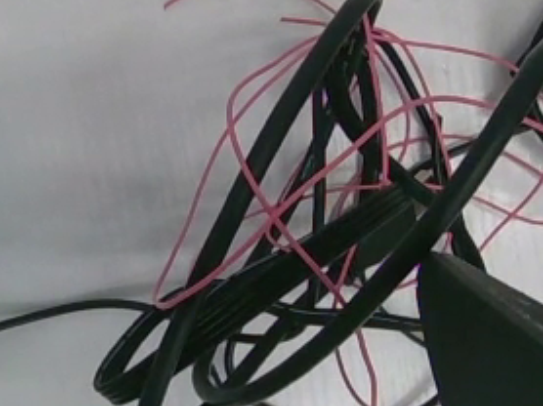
The point at (446, 98) is how far from the camera? Write numbers in words.
Answer:
two hundred sixty-seven millimetres
Distance from the point at (407, 96) to the point at (446, 98)? Write numbers in words.
Answer:
thirteen millimetres
So how far away from us is the point at (383, 41) in this picture? Write numbers in words.
Answer:
two hundred sixty-four millimetres
Check whether the distance from the camera to the point at (407, 96) is below 100 millimetres. (Y/N)
Answer:
N
